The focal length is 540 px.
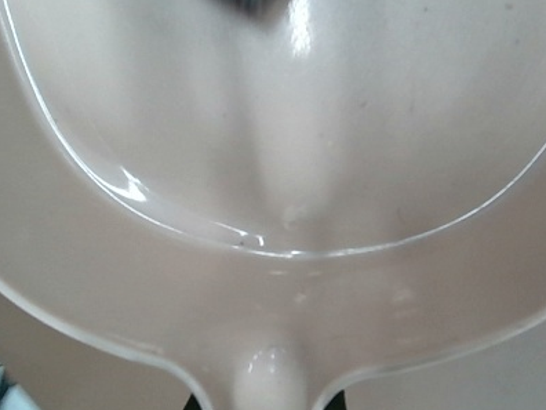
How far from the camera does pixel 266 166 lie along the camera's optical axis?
197 millimetres

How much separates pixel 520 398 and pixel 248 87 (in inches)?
17.23

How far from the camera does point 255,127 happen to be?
0.641 feet

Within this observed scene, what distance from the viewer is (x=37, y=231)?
0.168m

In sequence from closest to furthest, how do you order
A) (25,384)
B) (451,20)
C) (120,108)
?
(451,20), (120,108), (25,384)

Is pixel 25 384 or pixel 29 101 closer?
pixel 29 101

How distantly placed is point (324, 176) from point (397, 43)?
0.052 metres

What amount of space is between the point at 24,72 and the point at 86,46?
0.023 m

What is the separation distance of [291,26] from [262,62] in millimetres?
16

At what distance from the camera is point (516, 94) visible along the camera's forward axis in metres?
0.178

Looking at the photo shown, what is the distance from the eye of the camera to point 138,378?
51.0cm

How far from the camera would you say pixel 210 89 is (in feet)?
0.640

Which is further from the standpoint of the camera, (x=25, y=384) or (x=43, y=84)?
(x=25, y=384)

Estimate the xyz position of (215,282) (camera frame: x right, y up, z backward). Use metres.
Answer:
(-0.020, -0.027, -0.184)

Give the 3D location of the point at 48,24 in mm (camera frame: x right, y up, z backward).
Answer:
(-77, 62, -192)

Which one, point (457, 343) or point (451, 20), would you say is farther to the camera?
point (451, 20)

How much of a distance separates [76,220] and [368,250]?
10.2 cm

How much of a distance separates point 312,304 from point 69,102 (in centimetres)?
11.2

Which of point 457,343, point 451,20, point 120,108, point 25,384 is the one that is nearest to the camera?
point 457,343

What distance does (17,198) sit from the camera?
0.171 meters

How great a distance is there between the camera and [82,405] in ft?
1.778

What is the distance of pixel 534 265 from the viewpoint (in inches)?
6.15

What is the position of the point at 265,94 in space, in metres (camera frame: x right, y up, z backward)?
(-0.003, 0.039, -0.193)
